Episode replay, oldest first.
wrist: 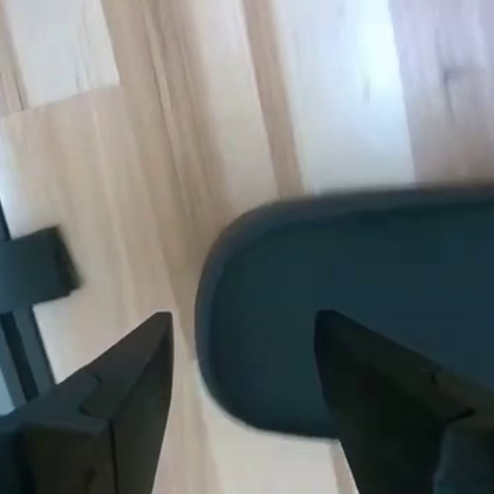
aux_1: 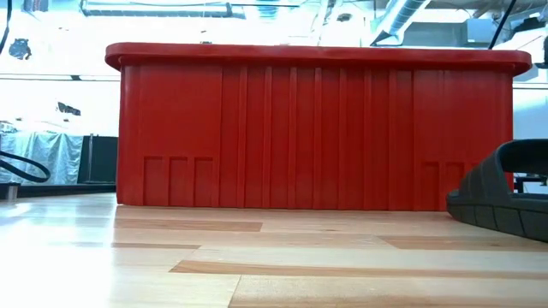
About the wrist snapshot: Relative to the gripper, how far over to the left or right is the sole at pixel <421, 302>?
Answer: 5 cm right
